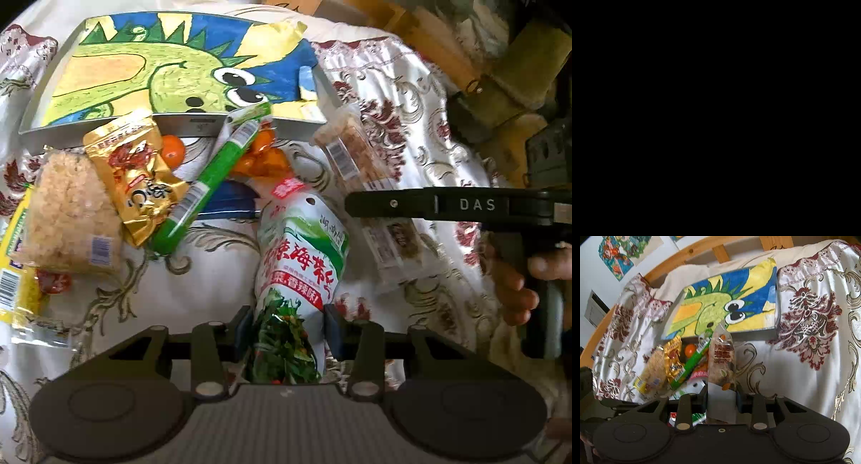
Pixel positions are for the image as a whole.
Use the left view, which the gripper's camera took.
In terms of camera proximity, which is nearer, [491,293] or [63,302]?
[63,302]

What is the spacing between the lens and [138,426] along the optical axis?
41 millimetres

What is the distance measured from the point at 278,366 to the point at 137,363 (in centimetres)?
6.4

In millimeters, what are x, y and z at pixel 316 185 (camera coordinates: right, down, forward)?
(28, -60, 250)

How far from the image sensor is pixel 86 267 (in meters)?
0.129

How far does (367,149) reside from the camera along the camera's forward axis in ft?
0.598

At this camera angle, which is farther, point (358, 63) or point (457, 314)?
point (358, 63)

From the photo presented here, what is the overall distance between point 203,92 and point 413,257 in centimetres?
27.3

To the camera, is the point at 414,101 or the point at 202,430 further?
the point at 414,101

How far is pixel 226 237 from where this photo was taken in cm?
19.4

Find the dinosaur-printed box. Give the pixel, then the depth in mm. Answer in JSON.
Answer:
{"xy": [172, 68], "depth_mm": 248}

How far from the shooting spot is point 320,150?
0.946ft

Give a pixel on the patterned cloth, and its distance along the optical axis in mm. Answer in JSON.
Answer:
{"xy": [200, 257], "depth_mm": 179}

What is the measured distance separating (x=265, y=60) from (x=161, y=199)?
28.6 cm

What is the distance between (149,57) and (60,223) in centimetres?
26.0

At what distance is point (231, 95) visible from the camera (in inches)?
10.53

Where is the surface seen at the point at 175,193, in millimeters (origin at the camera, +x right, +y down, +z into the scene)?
(-85, -41, 186)

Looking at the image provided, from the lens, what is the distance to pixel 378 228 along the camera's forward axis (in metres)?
0.184

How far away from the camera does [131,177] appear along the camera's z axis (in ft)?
0.550
